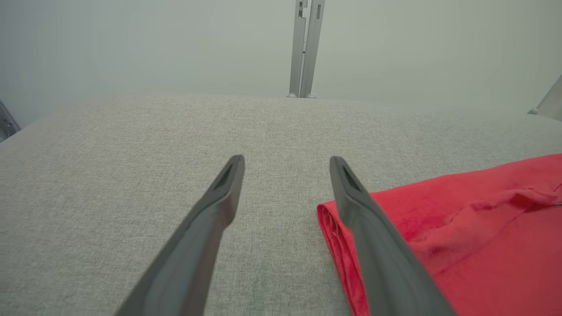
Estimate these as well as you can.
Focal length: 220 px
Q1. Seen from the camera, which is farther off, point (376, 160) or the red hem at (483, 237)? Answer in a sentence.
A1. Between the red hem at (483, 237) and point (376, 160), the one that lies farther from the camera is point (376, 160).

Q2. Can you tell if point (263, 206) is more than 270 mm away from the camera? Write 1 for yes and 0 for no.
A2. 0

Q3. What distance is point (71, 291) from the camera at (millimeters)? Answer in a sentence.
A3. In camera coordinates, point (71, 291) has a depth of 133 mm.

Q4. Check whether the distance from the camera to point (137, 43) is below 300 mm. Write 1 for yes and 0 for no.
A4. 0

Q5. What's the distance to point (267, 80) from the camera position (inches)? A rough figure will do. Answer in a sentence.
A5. The estimated depth of point (267, 80) from the camera is 28 in.

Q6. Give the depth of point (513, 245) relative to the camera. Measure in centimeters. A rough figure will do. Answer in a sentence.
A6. The range from the camera to point (513, 245) is 17 cm.

